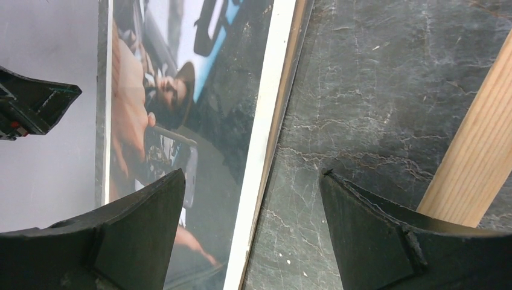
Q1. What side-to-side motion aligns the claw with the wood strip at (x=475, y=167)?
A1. 3.5in to the right.

